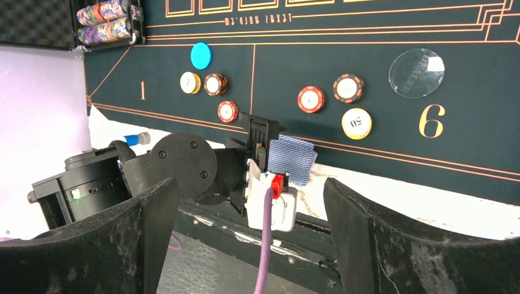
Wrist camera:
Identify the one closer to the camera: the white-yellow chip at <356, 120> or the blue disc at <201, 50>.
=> The white-yellow chip
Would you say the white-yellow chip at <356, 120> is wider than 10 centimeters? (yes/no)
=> No
